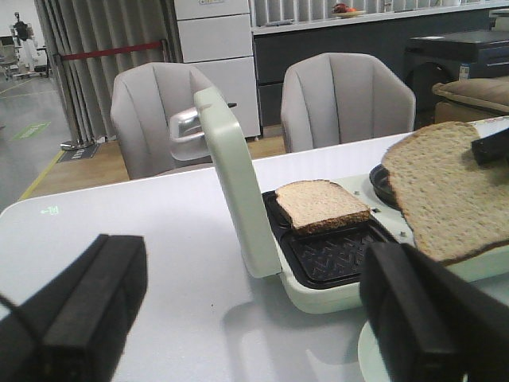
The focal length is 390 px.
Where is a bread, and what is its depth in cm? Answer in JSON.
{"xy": [316, 206], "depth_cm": 53.8}
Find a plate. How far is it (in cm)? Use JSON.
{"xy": [371, 365], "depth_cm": 36.8}
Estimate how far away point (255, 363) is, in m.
0.40
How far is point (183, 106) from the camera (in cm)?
170.8
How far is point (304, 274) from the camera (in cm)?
42.6
